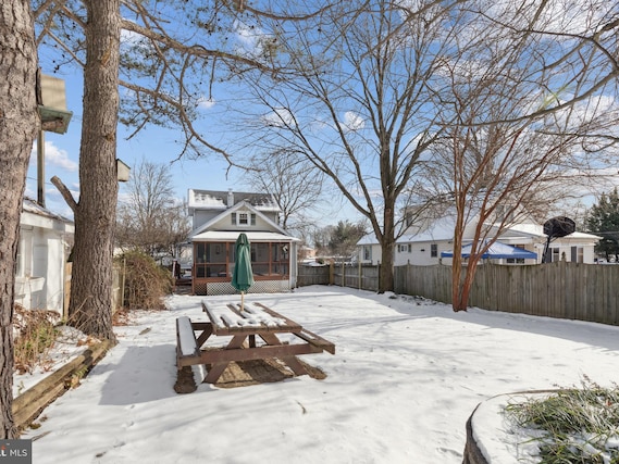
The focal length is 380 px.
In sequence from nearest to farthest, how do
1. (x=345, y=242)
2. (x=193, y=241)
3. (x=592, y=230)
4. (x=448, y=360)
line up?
(x=448, y=360) → (x=193, y=241) → (x=592, y=230) → (x=345, y=242)

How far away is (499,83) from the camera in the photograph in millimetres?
5903

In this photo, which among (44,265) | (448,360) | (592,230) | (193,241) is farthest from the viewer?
(592,230)

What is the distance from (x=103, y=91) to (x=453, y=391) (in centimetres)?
649

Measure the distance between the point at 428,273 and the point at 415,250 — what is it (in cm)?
1261

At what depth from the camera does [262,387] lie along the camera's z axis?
427 centimetres

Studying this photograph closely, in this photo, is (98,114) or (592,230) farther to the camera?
(592,230)

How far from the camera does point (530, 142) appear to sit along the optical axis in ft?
32.5

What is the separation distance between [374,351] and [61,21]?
353 inches

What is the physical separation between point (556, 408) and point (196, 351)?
333cm

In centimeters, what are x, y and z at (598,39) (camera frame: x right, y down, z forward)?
(322, -214, 428)

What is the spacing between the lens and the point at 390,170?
50.1 feet

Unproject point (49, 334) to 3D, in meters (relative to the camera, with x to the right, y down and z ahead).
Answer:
(-3.39, 1.33, 4.90)

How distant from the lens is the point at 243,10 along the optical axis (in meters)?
5.27

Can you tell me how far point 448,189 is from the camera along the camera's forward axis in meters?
14.1

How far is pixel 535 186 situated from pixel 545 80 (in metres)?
6.86

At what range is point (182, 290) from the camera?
18108 mm

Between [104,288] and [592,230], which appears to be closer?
[104,288]

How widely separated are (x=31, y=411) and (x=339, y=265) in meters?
19.9

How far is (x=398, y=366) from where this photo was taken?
208 inches

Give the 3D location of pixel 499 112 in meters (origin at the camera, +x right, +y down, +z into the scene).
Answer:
(3.87, -2.43, 7.79)

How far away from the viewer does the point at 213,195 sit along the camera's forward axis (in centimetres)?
2394

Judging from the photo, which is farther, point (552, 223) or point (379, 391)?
point (552, 223)
